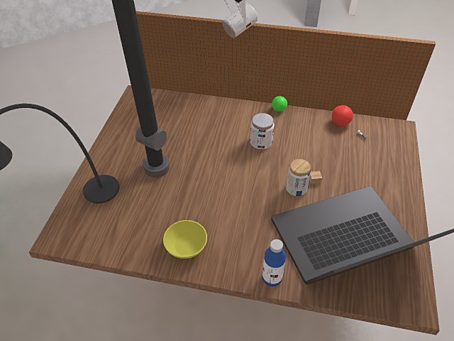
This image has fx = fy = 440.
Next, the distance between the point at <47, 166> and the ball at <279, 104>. Estimated: 1.35 metres.
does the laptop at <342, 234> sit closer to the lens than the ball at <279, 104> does yes
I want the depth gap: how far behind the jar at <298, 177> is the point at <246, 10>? 0.23 metres.
